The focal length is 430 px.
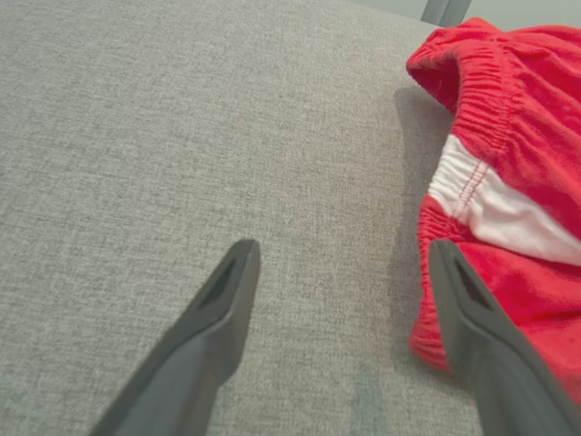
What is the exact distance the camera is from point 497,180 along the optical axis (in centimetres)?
13.8

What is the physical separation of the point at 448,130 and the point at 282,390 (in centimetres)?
17.0

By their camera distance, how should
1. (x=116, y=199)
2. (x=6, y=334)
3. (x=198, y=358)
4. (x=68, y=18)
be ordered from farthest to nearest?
(x=68, y=18), (x=116, y=199), (x=6, y=334), (x=198, y=358)

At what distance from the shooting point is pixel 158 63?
22.3 cm

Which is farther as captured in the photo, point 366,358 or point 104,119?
point 104,119

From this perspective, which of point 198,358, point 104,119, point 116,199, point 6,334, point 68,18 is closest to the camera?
point 198,358

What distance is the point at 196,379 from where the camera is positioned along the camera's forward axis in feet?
0.236

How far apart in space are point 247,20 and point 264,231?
178mm

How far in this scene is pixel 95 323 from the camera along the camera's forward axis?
131 millimetres

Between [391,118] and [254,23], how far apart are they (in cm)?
11.7

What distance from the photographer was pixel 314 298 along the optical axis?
0.480 feet

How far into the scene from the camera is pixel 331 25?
30.5 centimetres

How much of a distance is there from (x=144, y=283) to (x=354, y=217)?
0.272ft

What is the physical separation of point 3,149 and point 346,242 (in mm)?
134

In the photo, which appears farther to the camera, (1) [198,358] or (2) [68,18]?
(2) [68,18]

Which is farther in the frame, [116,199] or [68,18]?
[68,18]

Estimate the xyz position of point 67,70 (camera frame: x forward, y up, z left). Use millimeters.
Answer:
(207, 69, 102)

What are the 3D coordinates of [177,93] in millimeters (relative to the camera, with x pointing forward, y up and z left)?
(208, 59, 52)

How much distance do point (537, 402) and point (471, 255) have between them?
0.292ft

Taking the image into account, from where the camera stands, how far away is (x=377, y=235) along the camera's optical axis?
6.64 inches

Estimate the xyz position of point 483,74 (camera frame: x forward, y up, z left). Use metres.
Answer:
(0.149, 0.053, -0.071)

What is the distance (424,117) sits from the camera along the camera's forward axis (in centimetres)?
23.3

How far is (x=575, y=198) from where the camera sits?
0.436 feet
